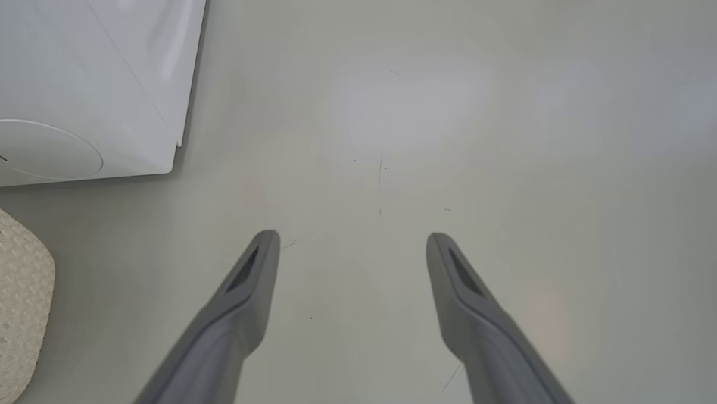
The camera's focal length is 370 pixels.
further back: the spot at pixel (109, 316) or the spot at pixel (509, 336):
The spot at pixel (109, 316).
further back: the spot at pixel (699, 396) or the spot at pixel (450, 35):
The spot at pixel (450, 35).
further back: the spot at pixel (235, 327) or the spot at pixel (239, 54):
The spot at pixel (239, 54).
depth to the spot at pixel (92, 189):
16.0 in.
